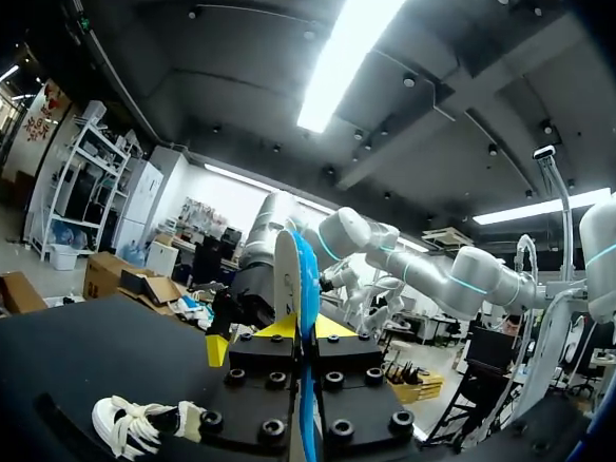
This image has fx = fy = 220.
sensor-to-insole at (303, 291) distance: 0.1 m
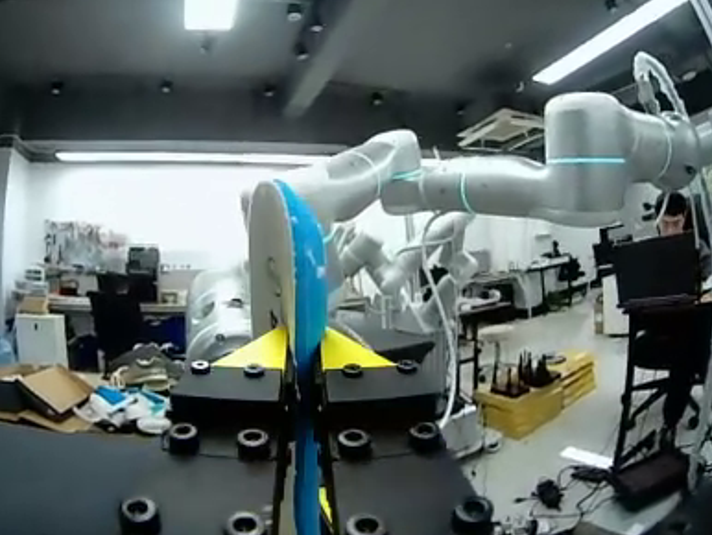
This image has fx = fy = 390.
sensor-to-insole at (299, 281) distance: 0.1 m
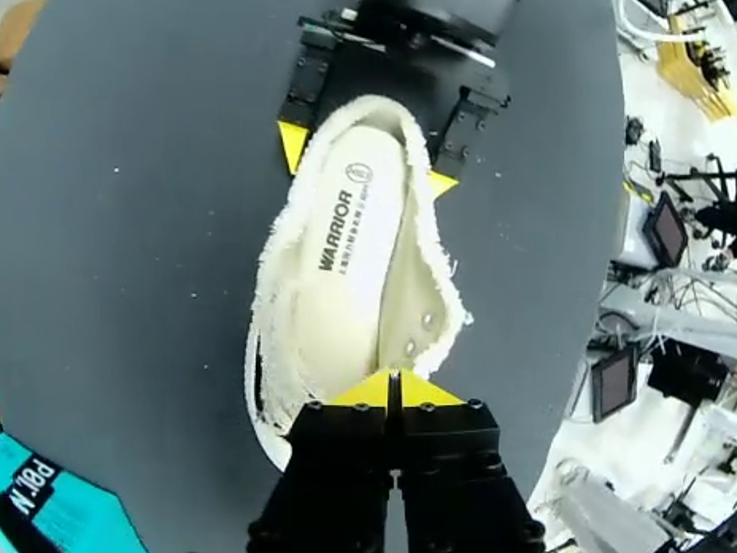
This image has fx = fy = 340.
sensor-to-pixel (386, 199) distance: 0.2 m
